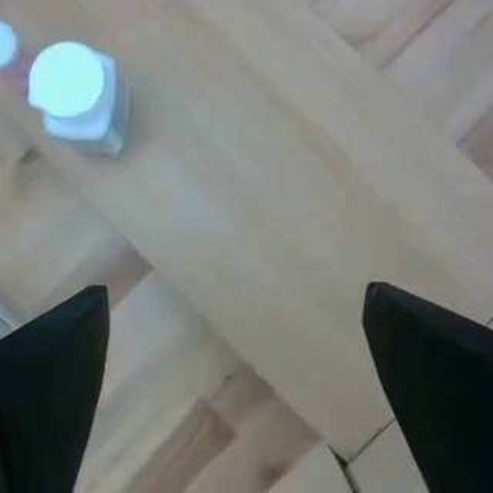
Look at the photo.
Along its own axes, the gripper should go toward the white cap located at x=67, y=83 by 0.073 m to the left and 0.034 m up.
